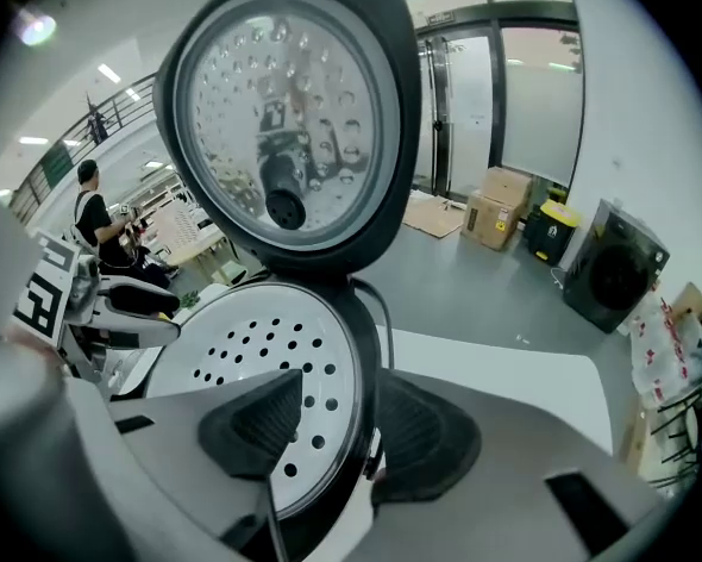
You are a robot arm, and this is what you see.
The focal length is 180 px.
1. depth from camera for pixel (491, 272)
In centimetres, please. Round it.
Approximately 142 centimeters.
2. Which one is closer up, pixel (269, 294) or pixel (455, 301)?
Pixel (269, 294).
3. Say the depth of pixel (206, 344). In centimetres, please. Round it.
Approximately 16 centimeters.
